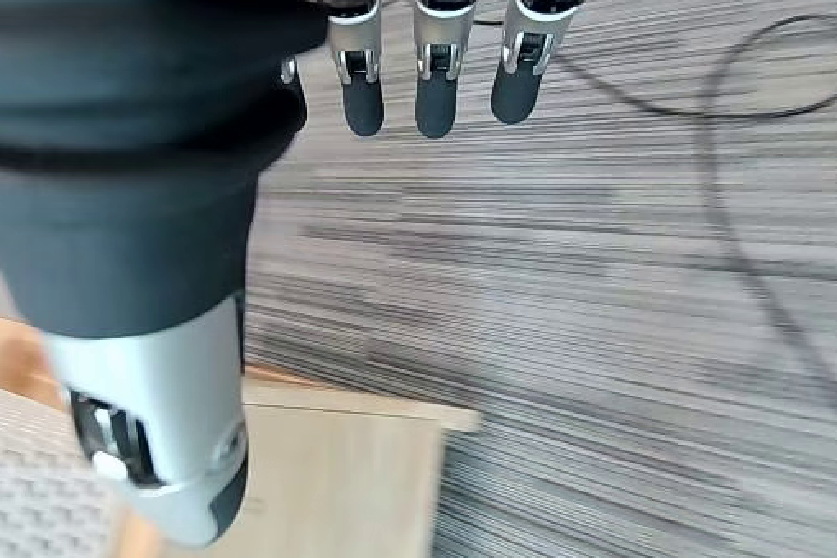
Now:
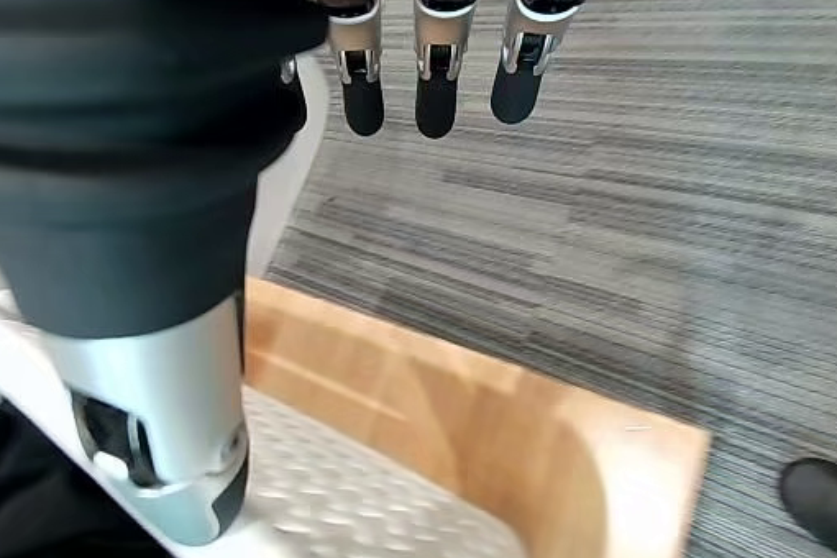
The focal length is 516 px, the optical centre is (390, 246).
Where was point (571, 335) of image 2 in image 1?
[382, 357]
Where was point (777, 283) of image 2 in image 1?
[516, 289]
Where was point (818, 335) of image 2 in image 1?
[545, 327]
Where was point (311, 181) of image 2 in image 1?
hidden
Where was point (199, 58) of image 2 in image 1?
on the gripper
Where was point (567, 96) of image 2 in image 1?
[373, 160]
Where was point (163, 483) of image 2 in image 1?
on the gripper
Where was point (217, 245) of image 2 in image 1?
on the gripper
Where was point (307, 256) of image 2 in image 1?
hidden
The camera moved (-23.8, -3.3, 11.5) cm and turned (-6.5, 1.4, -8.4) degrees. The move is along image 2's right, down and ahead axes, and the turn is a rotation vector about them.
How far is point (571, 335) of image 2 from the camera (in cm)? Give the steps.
Same point in image 1: (382, 357)
Lens distortion: small
Corrected for the turn = (382, 357) rotated by (6.5, -1.4, 8.4) degrees = (358, 294)
Disparity in x = 358 - 571 = -213 px
Pixels from centre = 358 - 390 = -32 px
Depth = (focal length · move right - pixels from centre · move ahead) / disparity = (516 · (-23.8) - (-32) · 11.5) / (-213) = (-12280.8 - (-368)) / (-213) = -11912.8 / (-213) = 55.9 cm
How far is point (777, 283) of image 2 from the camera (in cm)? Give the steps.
Same point in image 1: (516, 289)
Lens distortion: small
Corrected for the turn = (516, 289) rotated by (6.5, -1.4, 8.4) degrees = (499, 247)
Disparity in x = 499 - 777 = -278 px
Pixels from centre = 499 - 390 = 109 px
Depth = (focal length · move right - pixels from centre · move ahead) / disparity = (516 · (-23.8) - 109 · 11.5) / (-278) = (-12280.8 - 1253.5) / (-278) = -13534.3 / (-278) = 48.7 cm
